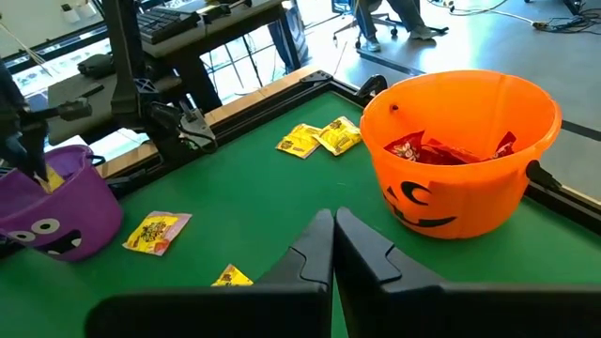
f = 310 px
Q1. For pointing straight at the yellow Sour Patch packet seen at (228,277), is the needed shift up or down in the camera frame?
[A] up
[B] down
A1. B

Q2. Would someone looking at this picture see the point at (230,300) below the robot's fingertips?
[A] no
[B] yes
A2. B

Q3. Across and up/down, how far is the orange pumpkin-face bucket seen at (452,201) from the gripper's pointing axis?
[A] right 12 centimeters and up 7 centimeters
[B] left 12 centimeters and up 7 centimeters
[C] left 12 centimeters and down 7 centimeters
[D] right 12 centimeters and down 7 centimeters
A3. D

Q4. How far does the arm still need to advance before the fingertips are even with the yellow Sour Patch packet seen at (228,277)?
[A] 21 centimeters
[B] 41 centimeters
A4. A

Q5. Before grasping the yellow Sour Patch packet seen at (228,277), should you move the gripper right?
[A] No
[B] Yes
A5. A

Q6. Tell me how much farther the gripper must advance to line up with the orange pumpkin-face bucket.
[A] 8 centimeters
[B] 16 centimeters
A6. B

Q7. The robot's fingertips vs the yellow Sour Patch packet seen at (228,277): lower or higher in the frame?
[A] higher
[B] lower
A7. A

